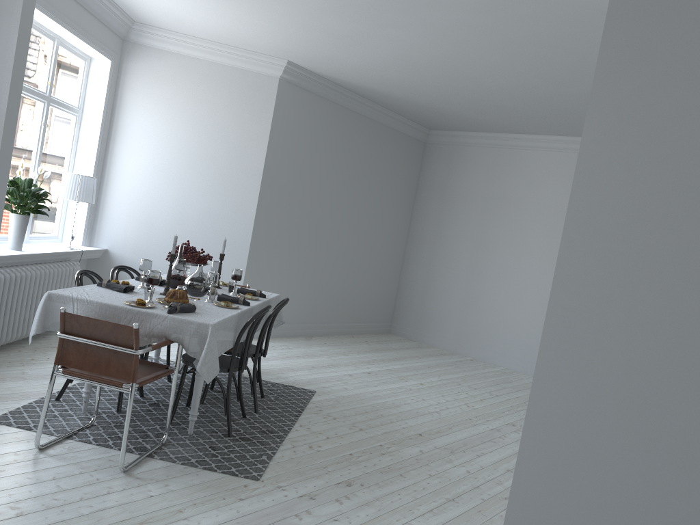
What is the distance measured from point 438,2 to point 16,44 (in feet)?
10.0

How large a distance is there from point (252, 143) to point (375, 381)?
122 inches

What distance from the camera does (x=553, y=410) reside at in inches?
71.4

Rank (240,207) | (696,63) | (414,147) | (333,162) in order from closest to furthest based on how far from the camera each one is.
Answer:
(696,63) < (240,207) < (333,162) < (414,147)

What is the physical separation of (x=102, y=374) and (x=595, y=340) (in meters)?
2.63

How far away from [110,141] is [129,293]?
10.9ft

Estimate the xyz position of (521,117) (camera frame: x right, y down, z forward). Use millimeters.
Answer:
(2183, -1845, 7698)

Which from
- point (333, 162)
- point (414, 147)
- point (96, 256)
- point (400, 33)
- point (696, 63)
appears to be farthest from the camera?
point (414, 147)

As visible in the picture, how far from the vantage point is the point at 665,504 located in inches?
63.7

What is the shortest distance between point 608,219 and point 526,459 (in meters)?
0.76

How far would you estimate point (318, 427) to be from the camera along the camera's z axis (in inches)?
183

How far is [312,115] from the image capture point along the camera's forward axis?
7.70 metres

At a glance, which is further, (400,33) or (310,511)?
(400,33)

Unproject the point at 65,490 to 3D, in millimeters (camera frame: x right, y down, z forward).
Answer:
(-1417, 1137, 3023)

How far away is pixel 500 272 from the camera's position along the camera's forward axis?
8900 mm

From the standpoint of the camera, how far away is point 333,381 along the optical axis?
20.2 feet

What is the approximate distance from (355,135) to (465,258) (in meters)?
2.54

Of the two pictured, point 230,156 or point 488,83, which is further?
point 230,156

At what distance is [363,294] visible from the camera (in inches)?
364

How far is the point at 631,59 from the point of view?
1.75 meters

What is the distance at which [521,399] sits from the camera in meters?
6.90

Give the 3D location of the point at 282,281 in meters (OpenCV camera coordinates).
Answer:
(-0.87, 0.24, 7.80)

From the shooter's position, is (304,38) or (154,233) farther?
(154,233)
